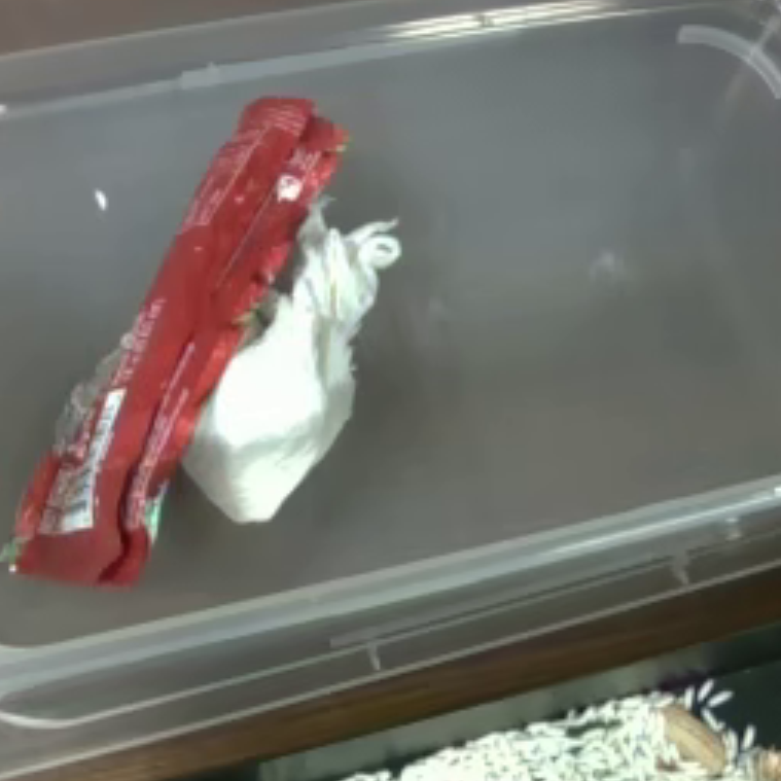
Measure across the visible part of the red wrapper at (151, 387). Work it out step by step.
Actual size ~ 13.0 cm
Edges: (60, 578), (290, 99)
Size in pixels = sqrt((290 - 60)**2 + (578 - 99)**2) = 531 px
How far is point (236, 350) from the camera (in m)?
0.226
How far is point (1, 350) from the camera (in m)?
0.259
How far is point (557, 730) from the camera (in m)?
0.244
